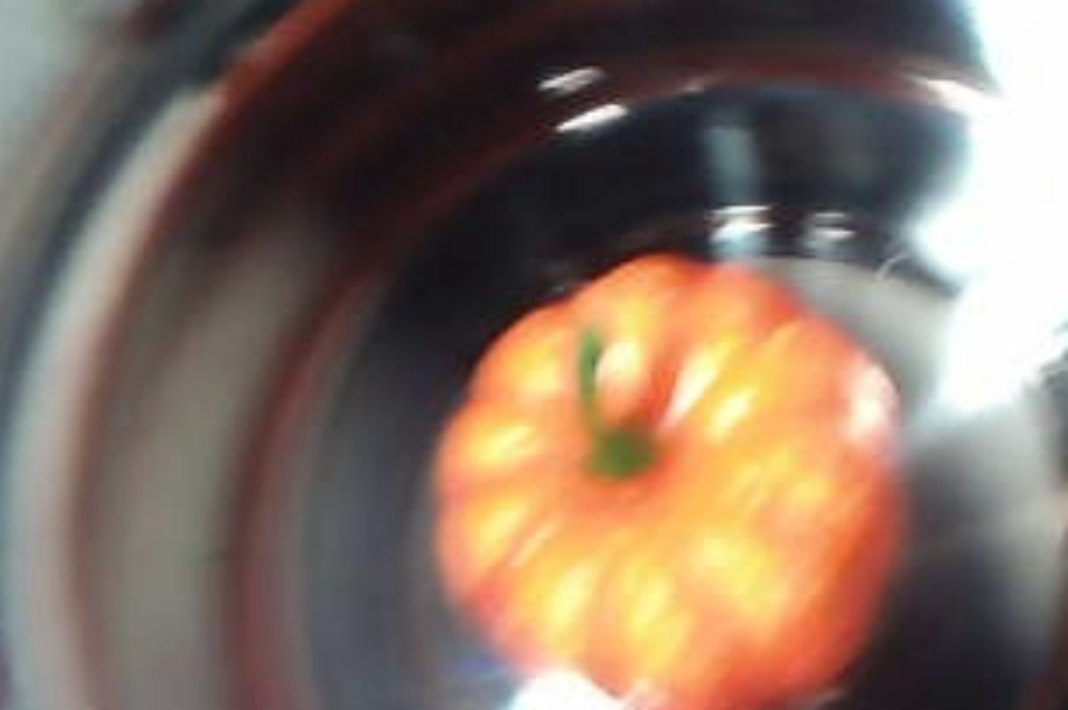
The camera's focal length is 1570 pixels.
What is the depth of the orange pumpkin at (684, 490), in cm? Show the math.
True size ≈ 7.6 cm
Edge pixels: (466, 392), (884, 580)
Size in pixels = √((884 − 466)² + (580 − 392)²) = 458 px
Depth = focal length × true size / size in pixels = 1570 × 7.6 / 458 = 26.1 cm
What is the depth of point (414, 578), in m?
0.297
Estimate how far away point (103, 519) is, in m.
0.256
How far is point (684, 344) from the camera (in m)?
0.255
